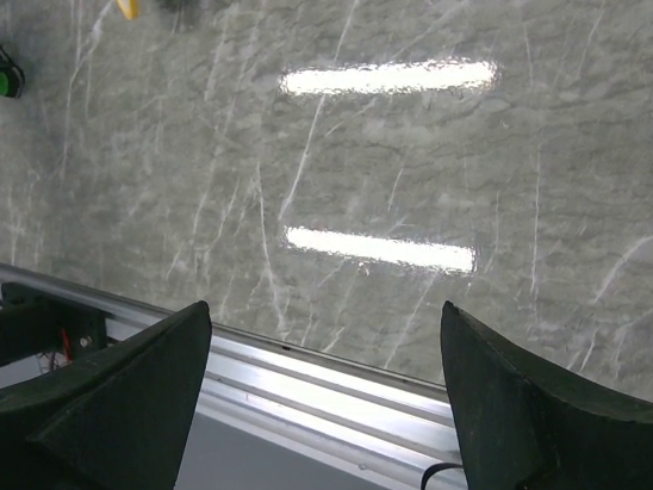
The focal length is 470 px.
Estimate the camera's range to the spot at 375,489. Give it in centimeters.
37.1 centimeters.
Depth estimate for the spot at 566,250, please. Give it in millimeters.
270 millimeters.
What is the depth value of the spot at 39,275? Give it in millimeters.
581 millimeters.
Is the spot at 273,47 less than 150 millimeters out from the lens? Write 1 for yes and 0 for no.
0
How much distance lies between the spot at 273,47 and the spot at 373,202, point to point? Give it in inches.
5.4 inches.
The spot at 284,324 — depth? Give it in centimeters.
39.1 centimeters.
